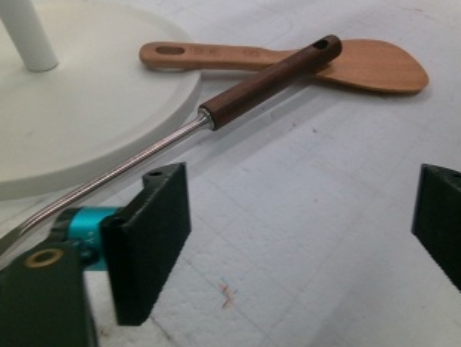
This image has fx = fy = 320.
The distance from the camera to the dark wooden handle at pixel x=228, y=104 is 7.3 inches.
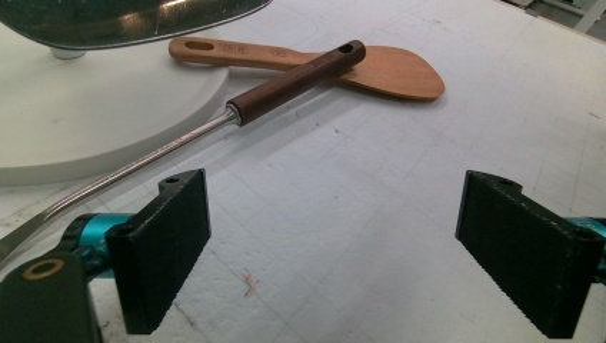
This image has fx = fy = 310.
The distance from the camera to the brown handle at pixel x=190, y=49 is 8.8 inches.
